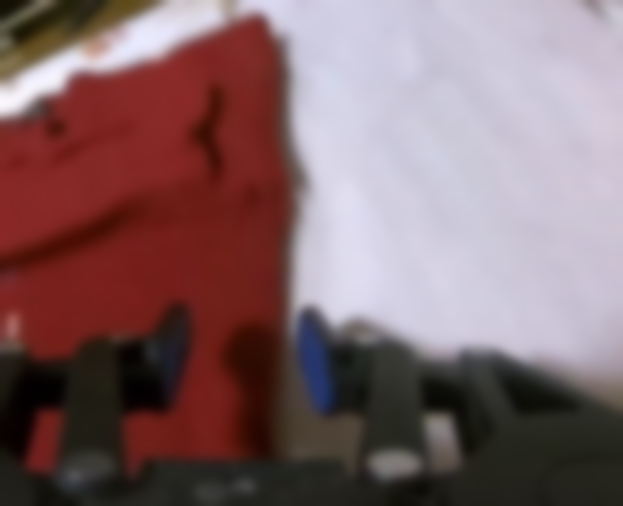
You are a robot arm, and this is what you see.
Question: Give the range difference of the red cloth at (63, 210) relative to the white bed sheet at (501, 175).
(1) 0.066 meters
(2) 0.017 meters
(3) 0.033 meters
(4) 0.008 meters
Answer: (1)

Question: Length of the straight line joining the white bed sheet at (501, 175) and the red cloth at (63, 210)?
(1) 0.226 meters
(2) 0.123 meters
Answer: (1)

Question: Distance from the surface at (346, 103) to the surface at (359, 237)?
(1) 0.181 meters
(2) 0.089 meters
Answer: (2)

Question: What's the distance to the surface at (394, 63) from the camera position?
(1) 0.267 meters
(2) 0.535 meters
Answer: (1)

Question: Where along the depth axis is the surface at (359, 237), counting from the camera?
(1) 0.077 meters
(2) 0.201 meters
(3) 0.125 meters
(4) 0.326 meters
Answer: (2)

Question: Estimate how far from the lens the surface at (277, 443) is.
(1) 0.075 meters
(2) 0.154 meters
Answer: (2)

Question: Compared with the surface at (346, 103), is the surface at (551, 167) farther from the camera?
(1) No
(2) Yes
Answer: (1)

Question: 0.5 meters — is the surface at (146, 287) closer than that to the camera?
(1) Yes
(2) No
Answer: (1)

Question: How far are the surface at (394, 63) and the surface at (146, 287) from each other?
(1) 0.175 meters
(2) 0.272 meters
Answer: (1)

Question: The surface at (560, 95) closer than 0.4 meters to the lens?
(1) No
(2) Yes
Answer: (2)

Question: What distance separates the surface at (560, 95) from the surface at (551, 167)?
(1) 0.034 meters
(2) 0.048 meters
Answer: (2)

